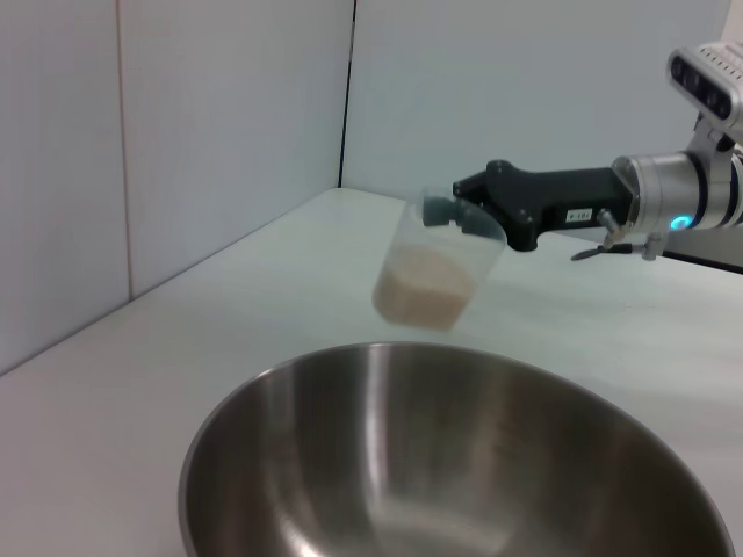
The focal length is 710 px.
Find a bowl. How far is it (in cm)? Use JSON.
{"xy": [406, 449], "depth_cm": 39.1}
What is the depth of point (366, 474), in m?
0.385
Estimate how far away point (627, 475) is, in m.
0.345
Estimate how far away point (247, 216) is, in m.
0.735
